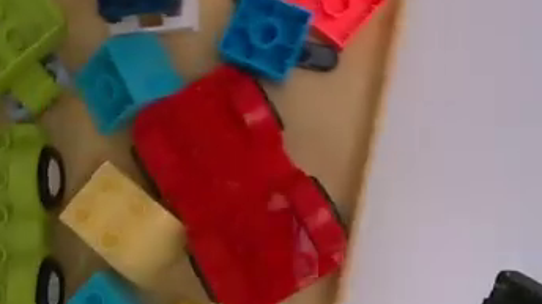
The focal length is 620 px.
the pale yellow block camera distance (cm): 25
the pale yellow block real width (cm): 3
